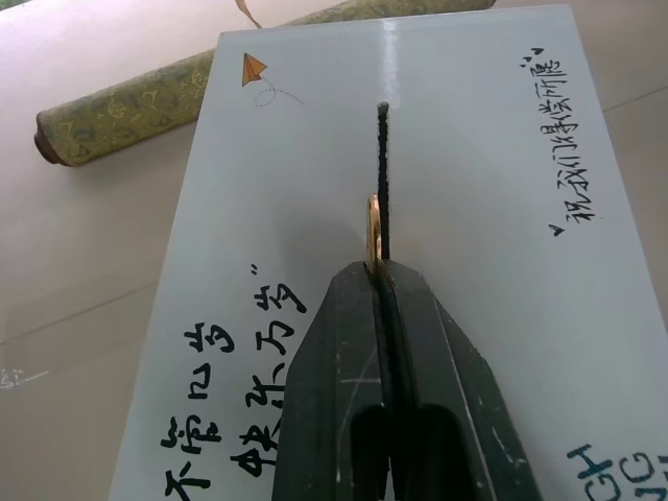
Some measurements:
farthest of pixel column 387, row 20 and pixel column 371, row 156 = Pixel column 387, row 20
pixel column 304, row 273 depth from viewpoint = 107 mm
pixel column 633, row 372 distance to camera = 90 mm
